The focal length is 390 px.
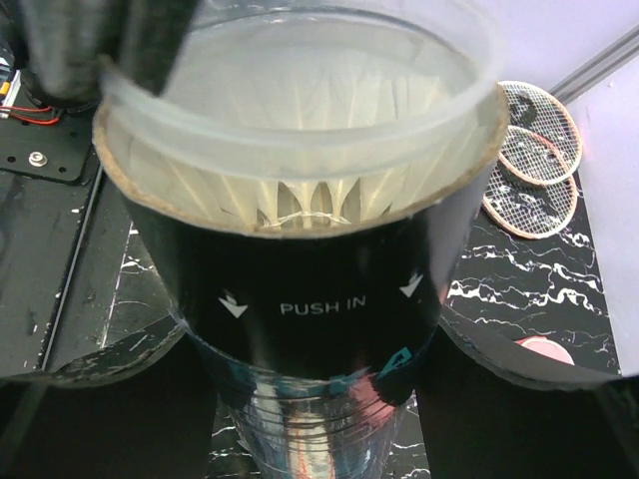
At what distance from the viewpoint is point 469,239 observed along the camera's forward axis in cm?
55.2

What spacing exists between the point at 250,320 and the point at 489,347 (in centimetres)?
5.6

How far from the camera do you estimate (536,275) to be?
582 mm

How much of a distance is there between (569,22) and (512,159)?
23.3 cm

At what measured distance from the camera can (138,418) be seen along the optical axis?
70mm

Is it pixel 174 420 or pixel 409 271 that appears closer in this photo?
pixel 409 271

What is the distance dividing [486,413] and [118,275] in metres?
0.371

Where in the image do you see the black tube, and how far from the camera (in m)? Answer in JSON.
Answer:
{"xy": [319, 289], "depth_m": 0.054}

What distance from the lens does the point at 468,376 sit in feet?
0.269

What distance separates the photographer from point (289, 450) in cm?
10.5

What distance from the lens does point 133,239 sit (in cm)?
37.7

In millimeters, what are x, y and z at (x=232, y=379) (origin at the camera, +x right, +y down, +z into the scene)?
(-19, 28, 79)

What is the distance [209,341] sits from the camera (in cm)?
7.1

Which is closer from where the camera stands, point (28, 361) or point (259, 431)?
point (259, 431)

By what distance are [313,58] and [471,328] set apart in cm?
7.5

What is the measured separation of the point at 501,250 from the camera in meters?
0.570

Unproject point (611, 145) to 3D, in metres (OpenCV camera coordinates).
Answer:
(0.495, -0.170, 0.664)
